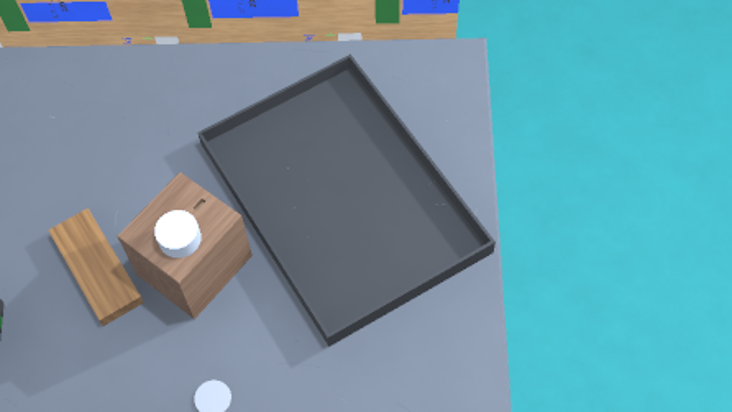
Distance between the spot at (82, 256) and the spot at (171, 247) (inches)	4 inches
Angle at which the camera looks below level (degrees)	61 deg
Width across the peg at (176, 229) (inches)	1 inch
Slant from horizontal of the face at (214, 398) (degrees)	0 deg
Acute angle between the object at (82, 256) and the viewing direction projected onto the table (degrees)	32 deg
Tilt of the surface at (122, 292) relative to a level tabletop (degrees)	0 deg
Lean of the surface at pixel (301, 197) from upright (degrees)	90 deg
